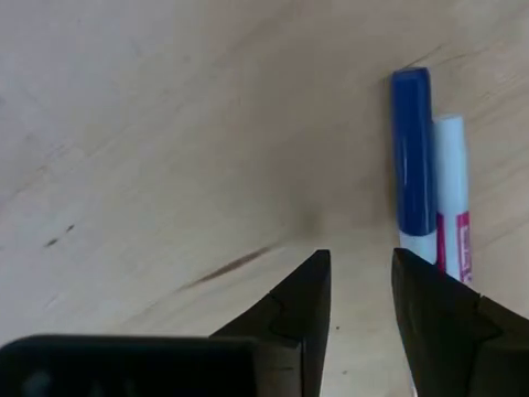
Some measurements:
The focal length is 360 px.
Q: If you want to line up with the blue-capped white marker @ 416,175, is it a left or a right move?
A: right
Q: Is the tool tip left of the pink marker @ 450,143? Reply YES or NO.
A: YES
